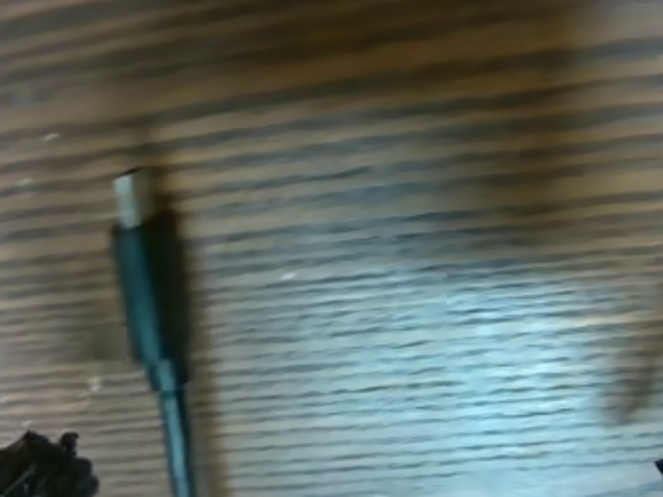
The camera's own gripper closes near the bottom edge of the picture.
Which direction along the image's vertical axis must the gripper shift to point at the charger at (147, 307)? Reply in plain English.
Up, in its own frame.
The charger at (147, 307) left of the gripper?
Yes.
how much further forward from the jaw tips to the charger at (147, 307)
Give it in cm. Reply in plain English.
Looks like 0.9 cm.
